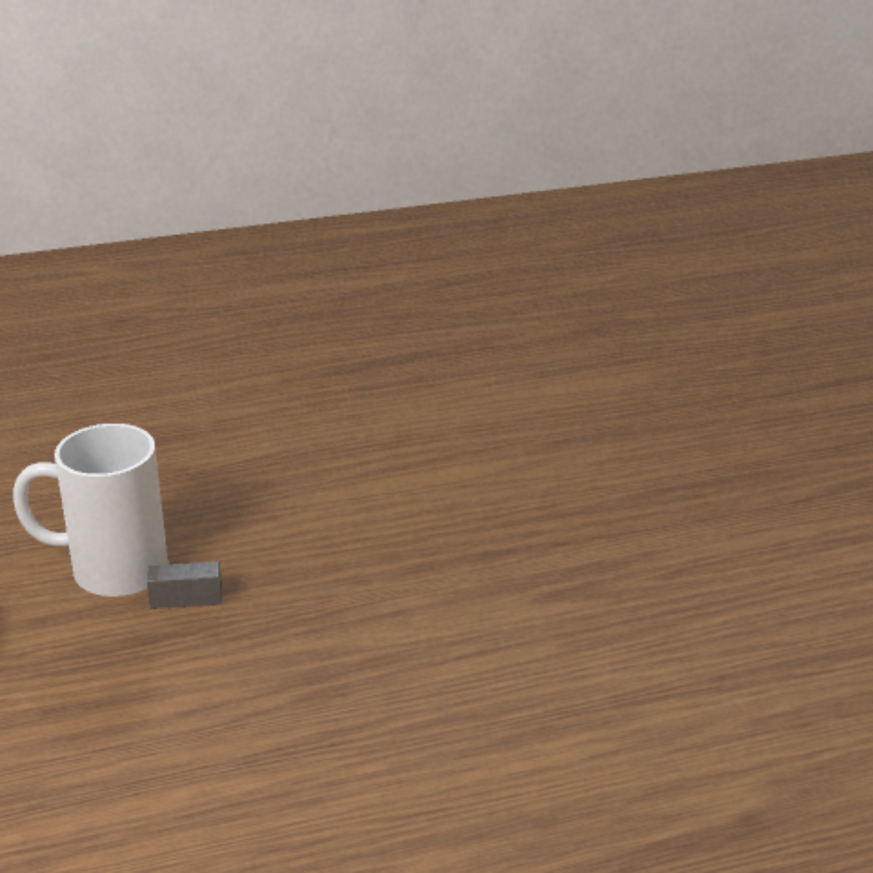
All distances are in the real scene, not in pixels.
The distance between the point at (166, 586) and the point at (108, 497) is 7.6 centimeters.
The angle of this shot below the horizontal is 32 deg.
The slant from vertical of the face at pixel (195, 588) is 1 deg.
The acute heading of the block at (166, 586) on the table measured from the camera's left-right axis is 7 deg.
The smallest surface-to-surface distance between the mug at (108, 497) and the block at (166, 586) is 0.7 centimeters.
